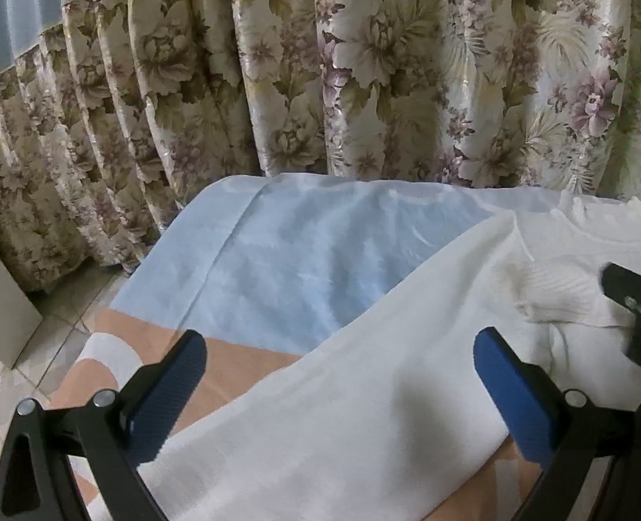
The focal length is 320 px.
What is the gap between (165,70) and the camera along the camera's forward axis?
17.51 inches

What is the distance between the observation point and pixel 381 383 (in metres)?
0.190

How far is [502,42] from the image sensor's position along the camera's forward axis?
35.7cm

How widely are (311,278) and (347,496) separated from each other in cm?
16.8

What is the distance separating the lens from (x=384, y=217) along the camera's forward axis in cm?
31.4

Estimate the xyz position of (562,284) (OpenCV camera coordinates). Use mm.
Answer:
(202, 25, 217)

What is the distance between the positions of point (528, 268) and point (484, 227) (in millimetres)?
58

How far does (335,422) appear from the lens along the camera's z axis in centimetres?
17.6

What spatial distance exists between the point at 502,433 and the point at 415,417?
55 millimetres

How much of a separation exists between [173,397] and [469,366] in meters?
0.176

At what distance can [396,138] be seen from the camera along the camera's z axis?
22.21 inches

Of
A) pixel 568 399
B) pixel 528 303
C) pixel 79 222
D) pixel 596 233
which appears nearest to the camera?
pixel 568 399

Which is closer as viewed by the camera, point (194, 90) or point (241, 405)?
point (241, 405)

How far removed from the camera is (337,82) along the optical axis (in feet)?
1.394

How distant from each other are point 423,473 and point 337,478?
1.85 inches

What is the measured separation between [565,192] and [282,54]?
0.498 metres

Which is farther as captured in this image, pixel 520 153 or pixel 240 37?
pixel 520 153

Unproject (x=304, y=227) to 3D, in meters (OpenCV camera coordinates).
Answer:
(-0.015, -0.032, 0.310)

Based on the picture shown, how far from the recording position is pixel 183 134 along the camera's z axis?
52.6 cm

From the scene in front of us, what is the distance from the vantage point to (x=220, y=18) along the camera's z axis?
432 mm

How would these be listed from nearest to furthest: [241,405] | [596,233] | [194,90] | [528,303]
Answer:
[241,405], [528,303], [596,233], [194,90]

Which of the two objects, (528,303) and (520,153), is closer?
(528,303)

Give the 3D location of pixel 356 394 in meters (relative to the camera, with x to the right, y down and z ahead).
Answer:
(0.021, 0.083, 0.187)
